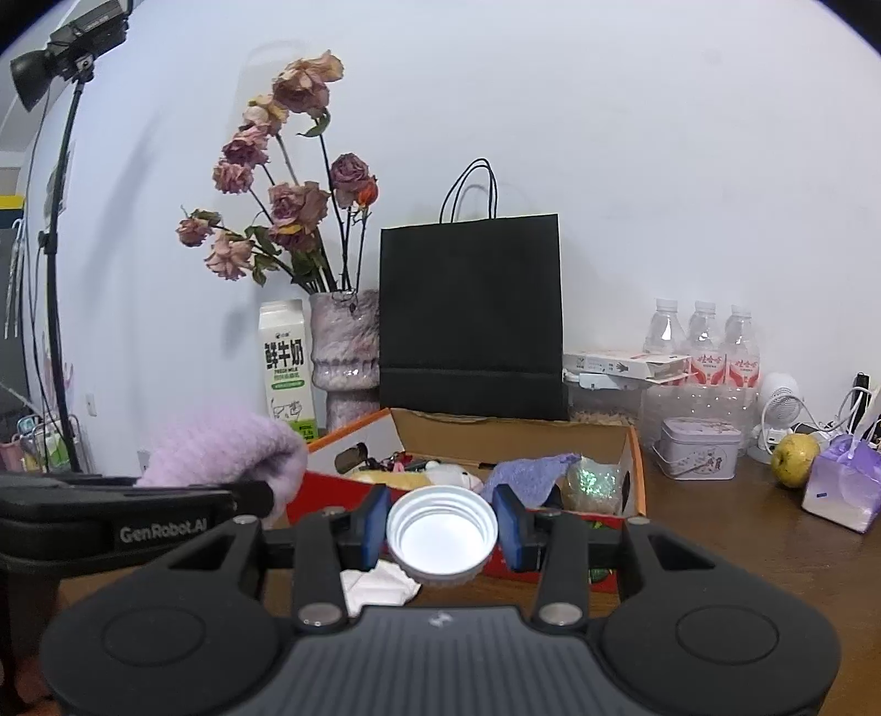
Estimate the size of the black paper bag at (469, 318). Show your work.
Physical size ≈ 25.5 cm
Opposite edges: (465, 222), (473, 414)
Size in the image = sqrt((473 - 465)^2 + (414 - 222)^2) = 192 px
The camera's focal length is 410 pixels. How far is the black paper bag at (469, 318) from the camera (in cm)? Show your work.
Depth = focal length * physical size / size in the image = 410 * 25.5 / 192 = 54.5 cm
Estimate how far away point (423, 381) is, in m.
0.56
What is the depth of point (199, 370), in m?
0.87
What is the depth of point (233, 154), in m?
0.41
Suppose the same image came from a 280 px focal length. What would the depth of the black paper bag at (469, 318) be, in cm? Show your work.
Depth = focal length * physical size / size in the image = 280 * 25.5 / 192 = 37.2 cm
